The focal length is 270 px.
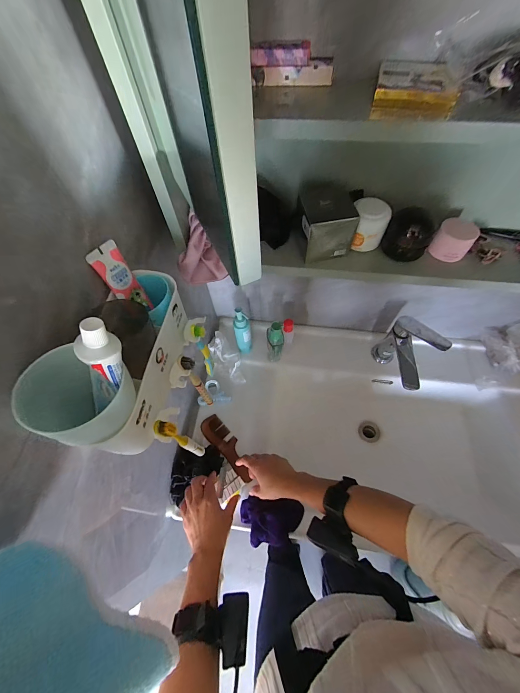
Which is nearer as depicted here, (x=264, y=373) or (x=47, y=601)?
(x=47, y=601)

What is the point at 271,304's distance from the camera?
2.305 ft

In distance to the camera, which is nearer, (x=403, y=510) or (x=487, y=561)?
(x=487, y=561)

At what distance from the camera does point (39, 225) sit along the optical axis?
22.9cm

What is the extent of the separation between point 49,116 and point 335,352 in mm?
707

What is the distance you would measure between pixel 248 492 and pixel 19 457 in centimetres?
41.6

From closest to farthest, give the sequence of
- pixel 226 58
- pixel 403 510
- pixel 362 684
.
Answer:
pixel 226 58 < pixel 362 684 < pixel 403 510

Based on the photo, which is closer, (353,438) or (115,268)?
(115,268)

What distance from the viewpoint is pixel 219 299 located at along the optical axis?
708 millimetres

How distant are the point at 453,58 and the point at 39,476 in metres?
0.581

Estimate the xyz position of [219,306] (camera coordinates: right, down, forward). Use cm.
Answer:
(-10.8, -10.8, 73.3)

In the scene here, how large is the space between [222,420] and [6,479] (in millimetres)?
443

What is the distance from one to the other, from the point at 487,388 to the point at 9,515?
0.846 meters

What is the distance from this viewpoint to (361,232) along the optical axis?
39.0cm

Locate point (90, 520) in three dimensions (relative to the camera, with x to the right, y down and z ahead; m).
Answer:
(-0.205, 0.210, 0.329)

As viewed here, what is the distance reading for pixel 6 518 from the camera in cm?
22.7

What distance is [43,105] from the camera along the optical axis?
8.63 inches

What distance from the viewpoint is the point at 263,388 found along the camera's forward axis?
0.687 m

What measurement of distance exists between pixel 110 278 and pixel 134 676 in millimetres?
330

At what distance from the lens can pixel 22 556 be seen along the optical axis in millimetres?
186

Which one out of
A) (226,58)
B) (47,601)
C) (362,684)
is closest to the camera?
(226,58)

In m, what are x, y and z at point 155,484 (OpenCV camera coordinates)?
(-0.190, 0.252, 0.499)

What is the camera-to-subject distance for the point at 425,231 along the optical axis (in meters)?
0.369
